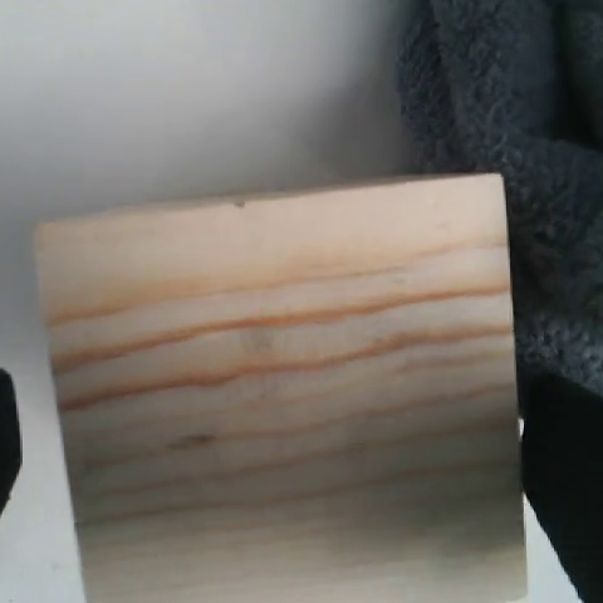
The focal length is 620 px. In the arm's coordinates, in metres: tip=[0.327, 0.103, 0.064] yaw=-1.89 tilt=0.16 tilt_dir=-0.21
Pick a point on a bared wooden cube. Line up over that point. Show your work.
Bared wooden cube: at (277, 378)
Spot straight below the gripper: (272, 449)
Offset right in the image ≈ 0.000 m
Offset up in the image ≈ 0.020 m
Image right, in the arm's axes = (cos(yaw), sin(yaw)) = (cos(-1.89), sin(-1.89)) = (-0.314, -0.949)
Image up, in the arm's axes = (-sin(yaw), cos(yaw)) = (0.949, -0.314)
Move = offset right × image right + offset up × image up = 0.000 × (-0.314, -0.949) + 0.020 × (0.949, -0.314) = (0.019, -0.006) m
Target = tip + move = (0.327, 0.103) + (0.019, -0.006) = (0.346, 0.097) m
Distance to move = √(0.019² + (-0.006)²) = 0.01992 m
Already lined up (within 0.02 m)? 0.01992 < 0.02, so yes
